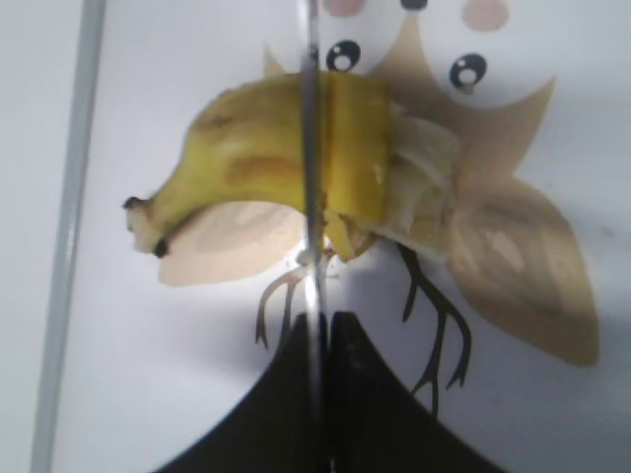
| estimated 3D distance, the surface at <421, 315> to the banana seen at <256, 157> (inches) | 2.7 |
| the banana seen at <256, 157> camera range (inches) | 4.6 |
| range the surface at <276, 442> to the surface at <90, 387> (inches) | 4.7 |
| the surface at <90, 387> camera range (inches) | 6.3 |
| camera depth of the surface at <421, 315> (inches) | 5.6 |
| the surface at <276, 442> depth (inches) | 2.6 |
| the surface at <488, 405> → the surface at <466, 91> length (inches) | 3.6 |
